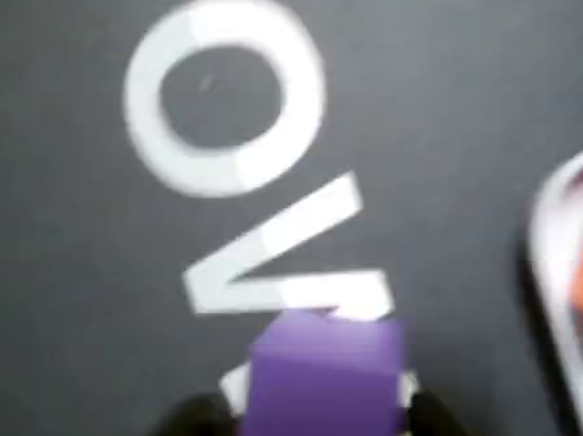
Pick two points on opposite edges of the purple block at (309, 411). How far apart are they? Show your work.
Real size ~ 2.2 cm
Endpoints: (248, 405), (396, 421)
Size in pixels = sqrt((396 - 248)**2 + (421 - 405)**2) = 149 px
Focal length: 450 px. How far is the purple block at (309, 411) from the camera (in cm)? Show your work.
Distance = focal length * real size / size in pixels = 450 * 2.2 / 149 = 6.6 cm
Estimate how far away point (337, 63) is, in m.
0.09
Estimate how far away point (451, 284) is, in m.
0.09
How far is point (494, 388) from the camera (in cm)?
9.2
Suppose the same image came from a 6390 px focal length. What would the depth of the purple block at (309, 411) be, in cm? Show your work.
Distance = focal length * real size / size in pixels = 6390 * 2.2 / 149 = 94.3 cm
